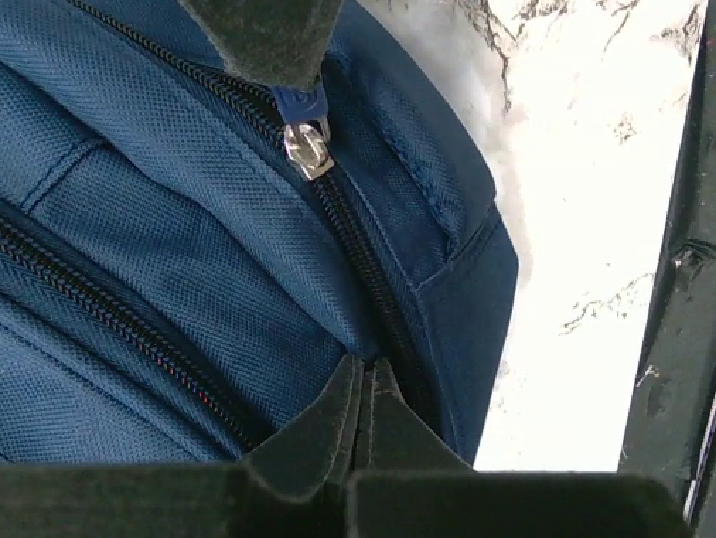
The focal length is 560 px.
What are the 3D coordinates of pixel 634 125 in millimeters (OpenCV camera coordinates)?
(97, -51, 191)

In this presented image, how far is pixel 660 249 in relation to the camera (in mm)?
203

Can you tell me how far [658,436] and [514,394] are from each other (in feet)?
0.208

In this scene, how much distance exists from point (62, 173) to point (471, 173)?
0.110m

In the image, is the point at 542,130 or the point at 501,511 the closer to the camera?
the point at 501,511

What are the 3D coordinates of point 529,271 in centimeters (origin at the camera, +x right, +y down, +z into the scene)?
(6.9, 0.1, 21.9)

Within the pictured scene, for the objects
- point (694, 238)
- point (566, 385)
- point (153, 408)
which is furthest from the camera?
point (566, 385)

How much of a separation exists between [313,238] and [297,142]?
24 mm

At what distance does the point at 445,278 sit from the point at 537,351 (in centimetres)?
9.2

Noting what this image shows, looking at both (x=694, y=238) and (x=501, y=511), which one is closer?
(x=501, y=511)

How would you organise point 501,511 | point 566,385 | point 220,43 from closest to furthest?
point 501,511
point 220,43
point 566,385

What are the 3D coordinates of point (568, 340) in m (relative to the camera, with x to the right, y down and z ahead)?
(0.087, 0.029, 0.222)

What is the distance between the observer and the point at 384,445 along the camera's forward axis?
0.085m

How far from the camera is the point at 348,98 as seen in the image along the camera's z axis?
0.509 feet

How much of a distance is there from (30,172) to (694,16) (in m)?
0.201

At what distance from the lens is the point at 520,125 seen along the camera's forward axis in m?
0.203

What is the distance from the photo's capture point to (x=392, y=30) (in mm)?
207

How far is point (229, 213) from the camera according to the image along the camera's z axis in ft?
0.470

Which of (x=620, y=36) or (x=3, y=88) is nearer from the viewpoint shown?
(x=3, y=88)

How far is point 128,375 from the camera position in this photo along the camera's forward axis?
0.139 m

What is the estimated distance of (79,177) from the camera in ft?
0.478

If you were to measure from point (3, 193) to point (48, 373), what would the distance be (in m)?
0.047

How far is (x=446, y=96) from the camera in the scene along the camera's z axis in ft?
0.685
